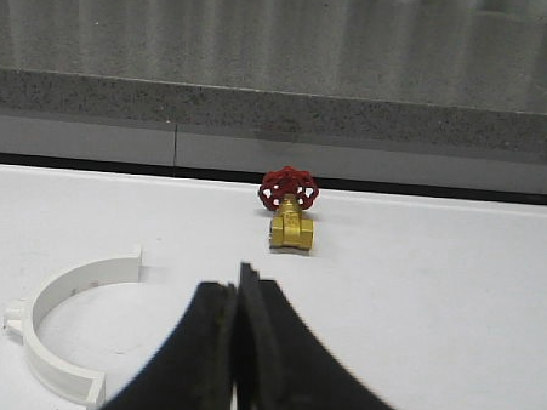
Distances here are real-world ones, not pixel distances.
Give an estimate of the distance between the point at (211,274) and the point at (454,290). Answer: ~18.3 cm.
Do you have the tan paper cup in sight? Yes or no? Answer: No.
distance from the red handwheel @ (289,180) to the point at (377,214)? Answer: ~9.8 cm.
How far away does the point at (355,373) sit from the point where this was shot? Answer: ~37.3 cm.
